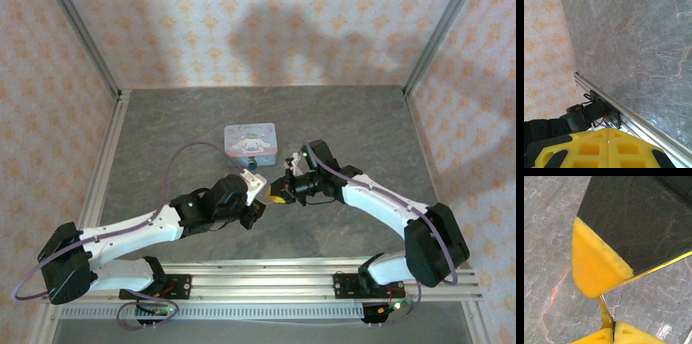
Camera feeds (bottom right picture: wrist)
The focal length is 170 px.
how about the surface at x=632, y=236, is it farther than 3.2 cm from the camera
Reply YES or NO.
Answer: YES
Which has the lower depth value, the surface at x=659, y=250 or the surface at x=560, y=219?
Answer: the surface at x=659, y=250
Let me know the depth of the surface at x=597, y=253.
Answer: 7.1 cm
Let me know the depth of the surface at x=581, y=309.
Answer: 22.7 cm
What distance is there between the surface at x=657, y=340 and the surface at x=597, y=253?
Answer: 4.3 cm
In this picture, how far from the camera is the surface at x=657, y=340?
Answer: 6.9 cm
Please report the distance between the lens and the surface at x=646, y=227.
Answer: 6.4 cm
